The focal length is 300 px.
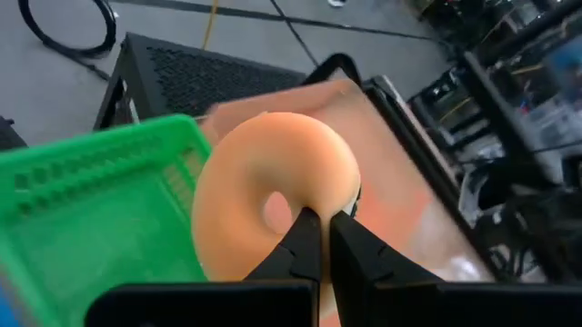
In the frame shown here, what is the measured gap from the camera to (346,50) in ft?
9.425

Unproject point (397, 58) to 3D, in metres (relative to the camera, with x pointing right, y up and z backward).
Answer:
(1.371, 1.423, -3.854)

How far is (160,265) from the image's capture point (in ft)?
0.626

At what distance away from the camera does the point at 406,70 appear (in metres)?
3.841

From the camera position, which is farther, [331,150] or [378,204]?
[378,204]

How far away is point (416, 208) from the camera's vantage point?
1.179ft

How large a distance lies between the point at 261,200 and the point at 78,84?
127.1 centimetres

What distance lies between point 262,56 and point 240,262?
197.5 cm

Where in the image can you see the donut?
(272, 195)

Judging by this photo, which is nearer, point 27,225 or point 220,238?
point 220,238

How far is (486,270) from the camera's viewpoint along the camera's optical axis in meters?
0.526

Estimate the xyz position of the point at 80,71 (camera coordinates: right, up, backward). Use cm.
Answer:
(-80.8, 36.3, -110.5)

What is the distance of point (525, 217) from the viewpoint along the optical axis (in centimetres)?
51.9

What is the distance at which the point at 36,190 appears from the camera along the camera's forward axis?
0.151 meters

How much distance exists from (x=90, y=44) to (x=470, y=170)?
140.2cm

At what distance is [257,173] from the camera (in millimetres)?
120

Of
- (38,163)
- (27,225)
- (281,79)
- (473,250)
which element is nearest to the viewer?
(38,163)

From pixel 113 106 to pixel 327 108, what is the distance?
60.1cm
